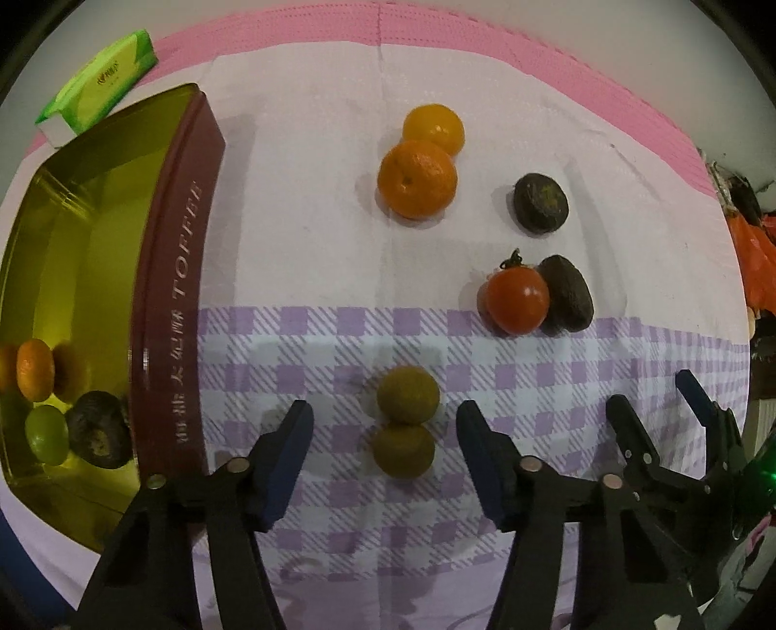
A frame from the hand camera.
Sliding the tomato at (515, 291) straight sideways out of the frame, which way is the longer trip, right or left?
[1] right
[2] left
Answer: 2
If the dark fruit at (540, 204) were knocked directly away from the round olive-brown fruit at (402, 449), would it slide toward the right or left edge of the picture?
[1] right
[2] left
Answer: 1
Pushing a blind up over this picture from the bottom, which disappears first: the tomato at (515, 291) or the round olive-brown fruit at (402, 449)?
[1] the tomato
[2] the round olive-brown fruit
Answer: 2
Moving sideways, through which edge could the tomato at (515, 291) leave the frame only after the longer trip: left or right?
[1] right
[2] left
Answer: 2
